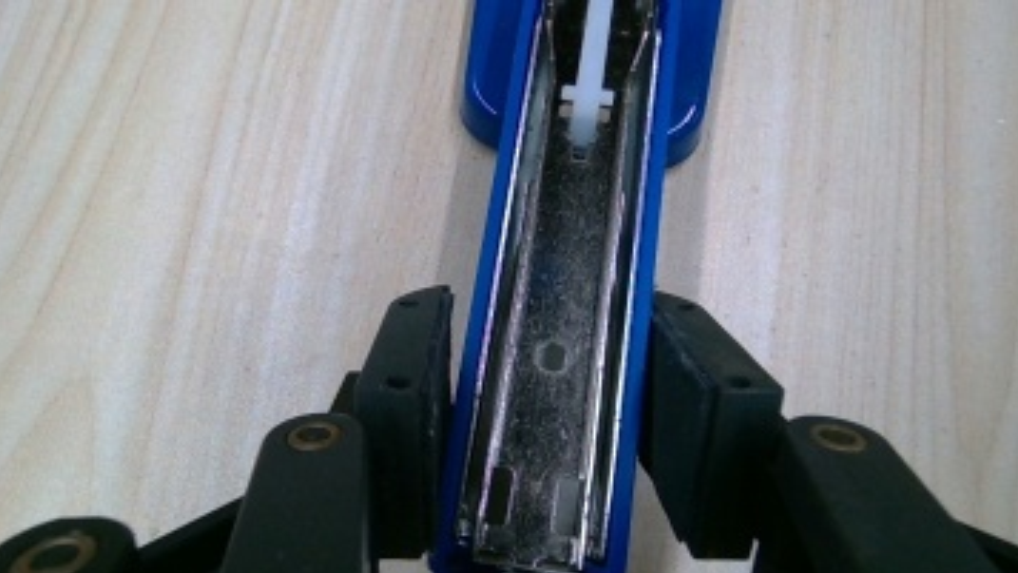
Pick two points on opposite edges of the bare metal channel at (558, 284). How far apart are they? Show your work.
Actual size ≈ 1.8 cm
Edges: (496, 278), (630, 293)
Size in the image = √((630 − 496)² + (293 − 278)²) = 135 px
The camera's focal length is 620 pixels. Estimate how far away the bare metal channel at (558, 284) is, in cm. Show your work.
Depth = focal length × actual size ÷ size in the image = 620 × 1.8 ÷ 135 = 8.3 cm
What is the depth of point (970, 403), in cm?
11.6
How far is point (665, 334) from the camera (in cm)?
8.1
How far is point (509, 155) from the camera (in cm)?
9.1
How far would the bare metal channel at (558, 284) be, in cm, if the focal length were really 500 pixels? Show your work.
Depth = focal length × actual size ÷ size in the image = 500 × 1.8 ÷ 135 = 6.7 cm
